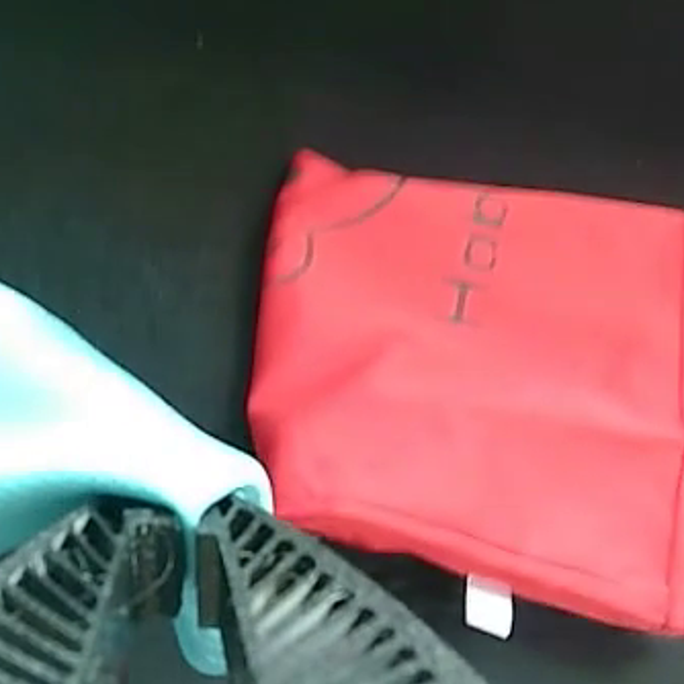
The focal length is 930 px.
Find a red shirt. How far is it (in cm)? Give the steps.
Position in the image: (506, 398)
Edge pixels: (474, 624), (525, 189)
Apparent size = sqrt((525 - 474)^2 + (624 - 189)^2) = 438 px
True size: about 14.6 cm
Distance = focal length * true size / apparent size = 930 * 14.6 / 438 = 31.0 cm
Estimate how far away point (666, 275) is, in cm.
31.6
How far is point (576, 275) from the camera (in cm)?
31.4
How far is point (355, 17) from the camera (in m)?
0.372
